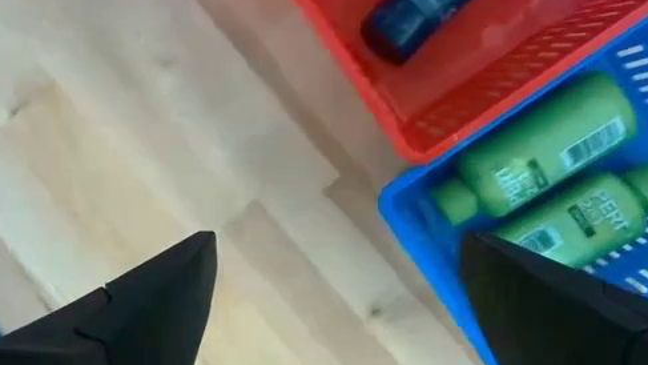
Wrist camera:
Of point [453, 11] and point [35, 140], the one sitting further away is point [35, 140].
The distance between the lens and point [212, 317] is 25.1 centimeters.
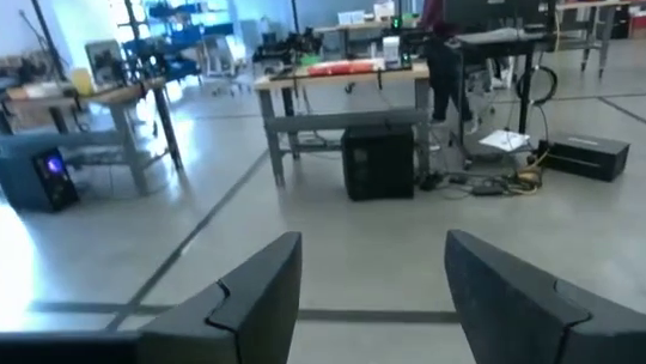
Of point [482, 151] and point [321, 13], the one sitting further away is point [321, 13].
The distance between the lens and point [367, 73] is 264.9 centimeters.
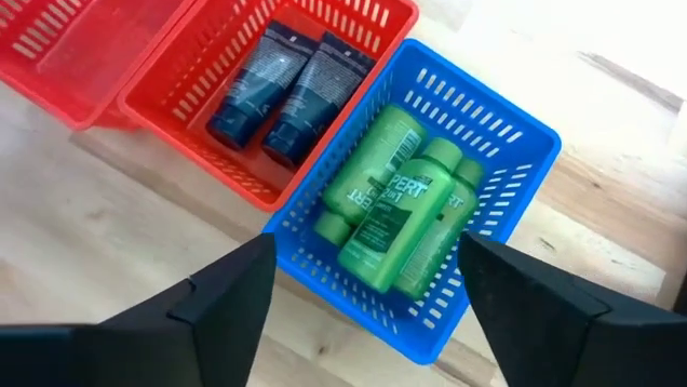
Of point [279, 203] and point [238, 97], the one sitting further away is point [238, 97].
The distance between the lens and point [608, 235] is 25.4 centimeters.
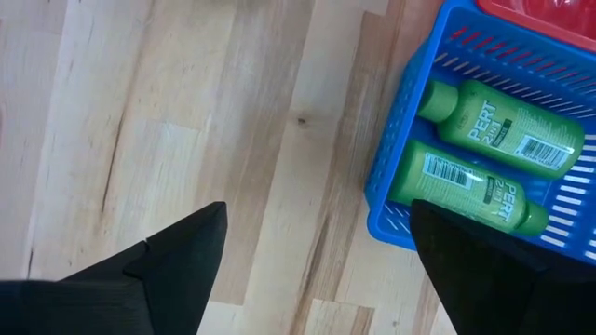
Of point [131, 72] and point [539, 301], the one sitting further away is point [131, 72].
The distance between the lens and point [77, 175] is 17.5 centimeters.
